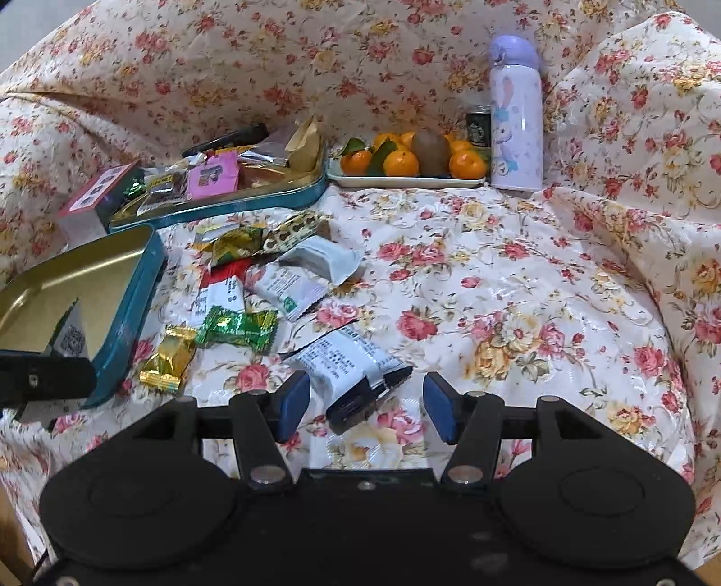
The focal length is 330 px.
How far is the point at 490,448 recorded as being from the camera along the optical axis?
6.3 cm

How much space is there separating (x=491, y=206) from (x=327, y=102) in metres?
0.288

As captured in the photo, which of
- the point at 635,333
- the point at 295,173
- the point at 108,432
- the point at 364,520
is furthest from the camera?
the point at 295,173

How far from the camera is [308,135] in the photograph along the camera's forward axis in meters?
0.373

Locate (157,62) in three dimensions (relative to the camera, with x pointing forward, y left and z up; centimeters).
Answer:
(32.7, 30.8, 33.8)

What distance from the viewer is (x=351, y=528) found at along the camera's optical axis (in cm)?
4.4

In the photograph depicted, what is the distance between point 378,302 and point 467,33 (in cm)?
36.4

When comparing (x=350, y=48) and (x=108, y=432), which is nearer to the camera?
(x=108, y=432)

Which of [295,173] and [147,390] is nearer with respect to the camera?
[147,390]

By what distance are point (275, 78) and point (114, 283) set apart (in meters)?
0.340

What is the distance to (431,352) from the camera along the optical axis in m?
0.200

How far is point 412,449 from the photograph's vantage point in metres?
0.157

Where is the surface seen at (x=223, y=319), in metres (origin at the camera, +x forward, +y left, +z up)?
(0.216, 0.100, -0.017)

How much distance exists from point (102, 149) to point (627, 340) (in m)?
0.738

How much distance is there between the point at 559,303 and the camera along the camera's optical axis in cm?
20.7

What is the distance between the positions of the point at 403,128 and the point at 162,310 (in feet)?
1.313

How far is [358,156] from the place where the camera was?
1.220 feet

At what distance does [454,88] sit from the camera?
386 mm

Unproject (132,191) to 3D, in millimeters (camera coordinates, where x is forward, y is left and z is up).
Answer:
(365, 327, 144)

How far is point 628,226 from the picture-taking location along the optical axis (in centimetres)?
19.7

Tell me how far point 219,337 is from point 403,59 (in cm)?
39.6

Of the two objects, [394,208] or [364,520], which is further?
[394,208]

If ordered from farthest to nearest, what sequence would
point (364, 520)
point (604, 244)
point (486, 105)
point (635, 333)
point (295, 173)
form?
point (486, 105)
point (295, 173)
point (604, 244)
point (635, 333)
point (364, 520)
